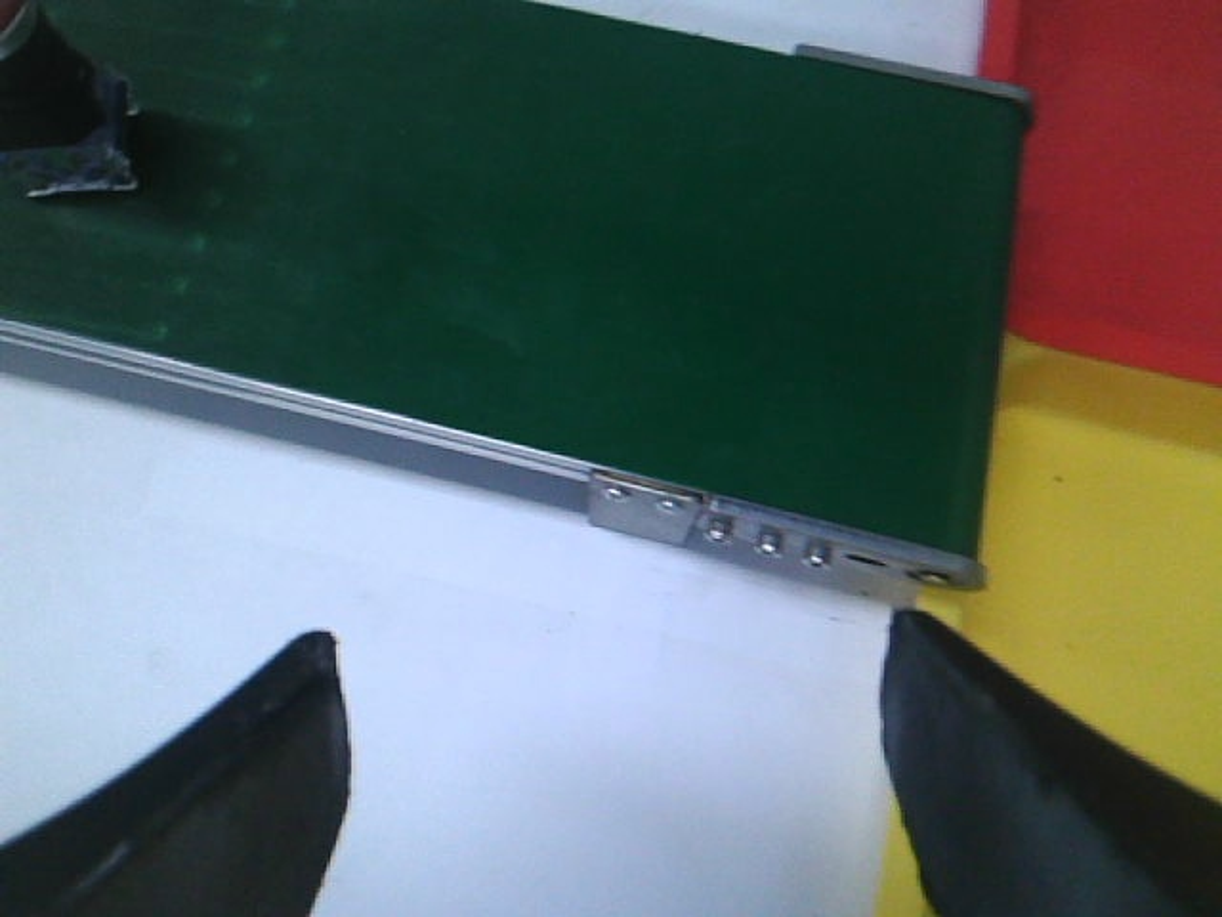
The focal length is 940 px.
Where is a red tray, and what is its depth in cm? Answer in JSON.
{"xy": [1117, 262], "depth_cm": 36.0}
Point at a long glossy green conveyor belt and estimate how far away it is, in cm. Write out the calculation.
Position in the image: (707, 266)
Edge pixels: (138, 166), (999, 338)
Span in the image = sqrt((999 - 138)**2 + (338 - 166)**2) = 878 px
Actual span ~ 26.5 cm
Distance = focal length * actual span / span in the image = 940 * 26.5 / 878 = 28.4 cm
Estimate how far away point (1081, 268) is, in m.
0.359
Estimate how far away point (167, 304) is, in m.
0.277
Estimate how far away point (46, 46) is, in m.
0.256
